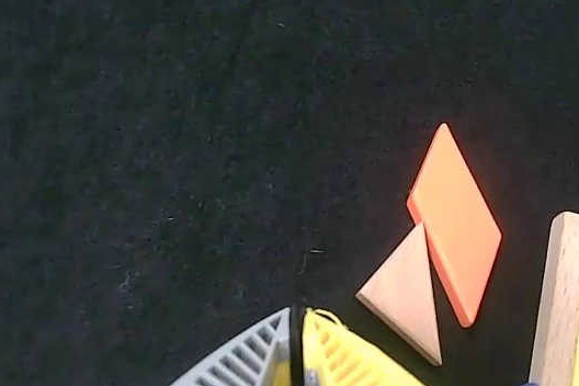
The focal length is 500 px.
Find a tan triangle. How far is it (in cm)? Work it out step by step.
Location: (398, 294)
Endpoints: (362, 303), (432, 294)
Apparent size = √((432 − 362)² + (303 − 294)²) = 71 px
Actual size ≈ 2.4 cm
Depth = focal length × actual size ÷ apparent size = 500 × 2.4 ÷ 71 = 16.9 cm
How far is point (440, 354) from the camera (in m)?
0.160
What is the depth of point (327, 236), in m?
0.174
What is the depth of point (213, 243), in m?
0.169
